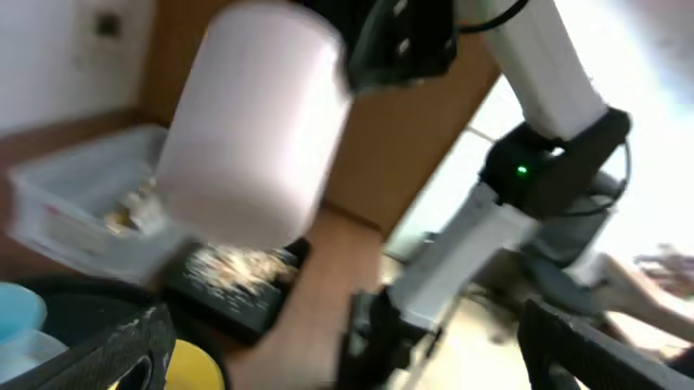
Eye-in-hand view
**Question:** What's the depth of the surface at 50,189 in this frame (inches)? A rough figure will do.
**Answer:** 20 in

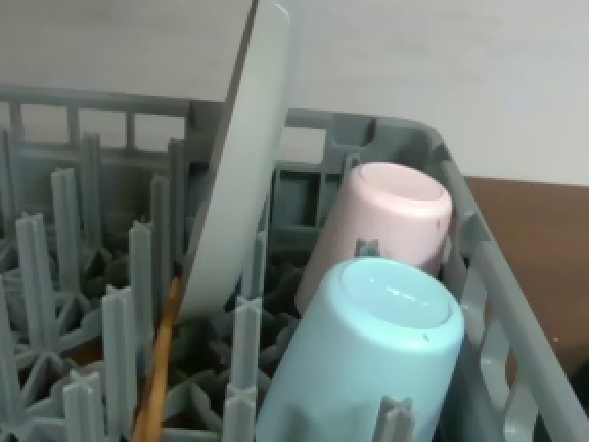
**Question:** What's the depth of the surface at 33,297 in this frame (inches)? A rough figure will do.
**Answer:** 13 in

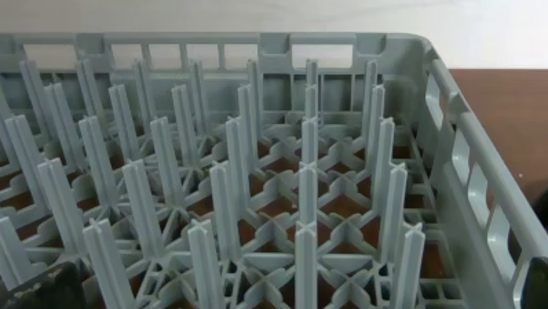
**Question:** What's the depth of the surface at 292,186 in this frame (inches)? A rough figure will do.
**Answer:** 15 in

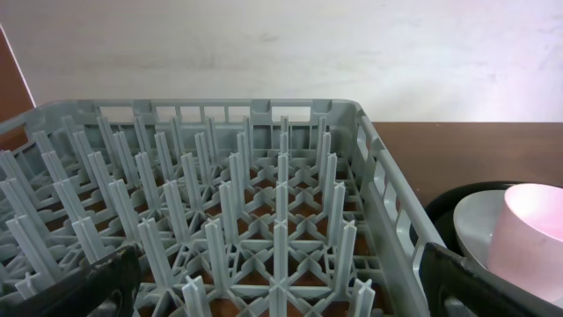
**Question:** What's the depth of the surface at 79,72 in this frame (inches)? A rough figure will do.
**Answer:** 23 in

